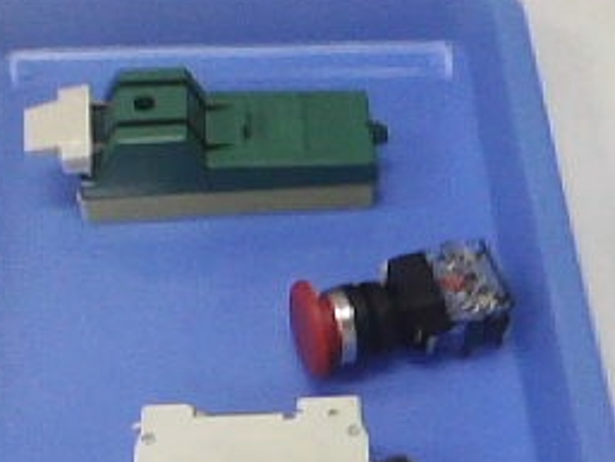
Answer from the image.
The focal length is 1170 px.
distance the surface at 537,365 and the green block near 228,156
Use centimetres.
14.5 centimetres

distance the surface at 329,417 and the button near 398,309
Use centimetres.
5.7 centimetres

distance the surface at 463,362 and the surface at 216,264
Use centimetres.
10.6 centimetres

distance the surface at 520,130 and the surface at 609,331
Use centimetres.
9.0 centimetres

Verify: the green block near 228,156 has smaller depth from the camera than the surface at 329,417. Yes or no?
no

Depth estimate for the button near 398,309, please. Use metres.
0.424 metres

